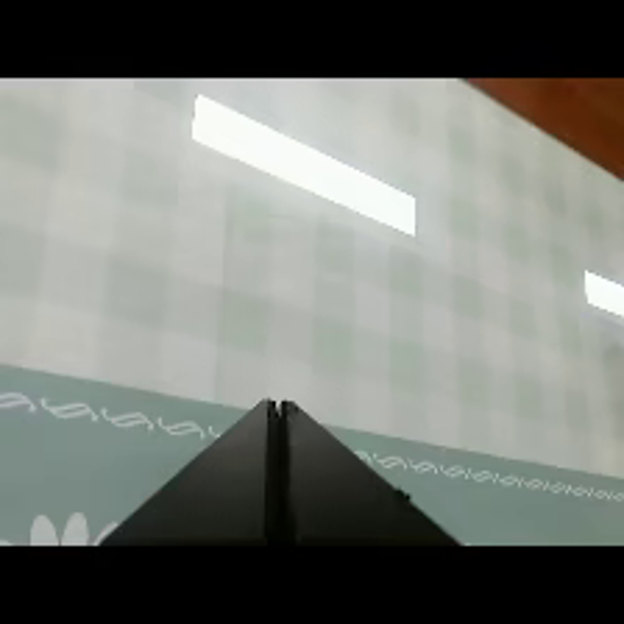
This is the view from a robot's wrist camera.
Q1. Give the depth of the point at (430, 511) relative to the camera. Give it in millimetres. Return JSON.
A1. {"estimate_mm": 518}

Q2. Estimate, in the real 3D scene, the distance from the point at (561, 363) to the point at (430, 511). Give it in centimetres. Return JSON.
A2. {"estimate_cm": 24.8}

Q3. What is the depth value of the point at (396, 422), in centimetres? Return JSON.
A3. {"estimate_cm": 51.8}

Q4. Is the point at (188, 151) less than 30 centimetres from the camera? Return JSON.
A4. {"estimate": false}

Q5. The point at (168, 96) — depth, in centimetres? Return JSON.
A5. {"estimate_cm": 46.5}

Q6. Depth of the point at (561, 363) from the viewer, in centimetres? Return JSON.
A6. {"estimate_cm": 67.3}

